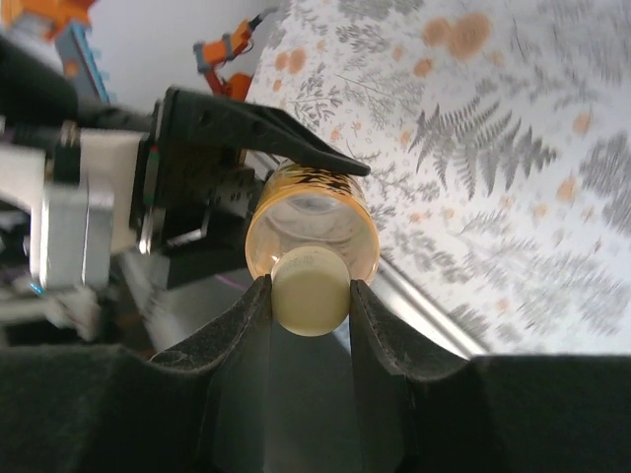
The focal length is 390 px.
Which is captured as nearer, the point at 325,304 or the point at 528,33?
the point at 325,304

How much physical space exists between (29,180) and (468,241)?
37.2 centimetres

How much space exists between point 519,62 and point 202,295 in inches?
26.90

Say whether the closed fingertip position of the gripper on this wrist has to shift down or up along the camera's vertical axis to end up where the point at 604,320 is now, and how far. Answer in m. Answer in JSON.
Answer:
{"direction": "down", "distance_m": 0.052}

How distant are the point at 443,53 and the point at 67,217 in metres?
0.416

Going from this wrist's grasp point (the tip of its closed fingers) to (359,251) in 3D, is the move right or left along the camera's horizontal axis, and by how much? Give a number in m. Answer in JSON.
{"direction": "right", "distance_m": 0.021}

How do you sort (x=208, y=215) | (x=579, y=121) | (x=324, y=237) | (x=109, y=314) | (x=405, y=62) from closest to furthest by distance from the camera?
1. (x=324, y=237)
2. (x=208, y=215)
3. (x=579, y=121)
4. (x=405, y=62)
5. (x=109, y=314)

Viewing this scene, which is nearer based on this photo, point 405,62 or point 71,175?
point 71,175

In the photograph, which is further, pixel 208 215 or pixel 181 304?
pixel 181 304

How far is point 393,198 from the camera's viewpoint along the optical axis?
471 millimetres

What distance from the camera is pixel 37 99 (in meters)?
0.194

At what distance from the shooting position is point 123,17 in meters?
0.583

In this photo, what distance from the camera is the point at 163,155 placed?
7.45 inches

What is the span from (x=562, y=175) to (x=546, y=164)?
0.018m

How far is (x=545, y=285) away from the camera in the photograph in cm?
34.9

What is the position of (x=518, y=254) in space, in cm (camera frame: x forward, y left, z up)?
(36.7, -19.1, -1.9)

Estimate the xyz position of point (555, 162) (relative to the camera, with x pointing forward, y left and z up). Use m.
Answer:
(0.346, -0.214, 0.066)

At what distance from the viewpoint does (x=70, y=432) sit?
31 mm

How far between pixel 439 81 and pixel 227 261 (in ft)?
1.095

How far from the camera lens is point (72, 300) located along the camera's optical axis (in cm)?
124.3

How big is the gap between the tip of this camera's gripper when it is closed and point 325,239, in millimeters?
35

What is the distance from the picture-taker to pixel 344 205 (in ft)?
0.564

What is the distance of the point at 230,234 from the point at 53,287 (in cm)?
11.1

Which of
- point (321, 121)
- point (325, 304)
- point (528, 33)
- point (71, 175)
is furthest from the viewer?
point (321, 121)

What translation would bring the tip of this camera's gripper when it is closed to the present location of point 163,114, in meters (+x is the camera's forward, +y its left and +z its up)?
(0.032, 0.071, 0.076)

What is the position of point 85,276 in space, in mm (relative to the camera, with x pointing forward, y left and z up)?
(153, 92, -16)

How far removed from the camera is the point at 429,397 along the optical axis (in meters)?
0.032
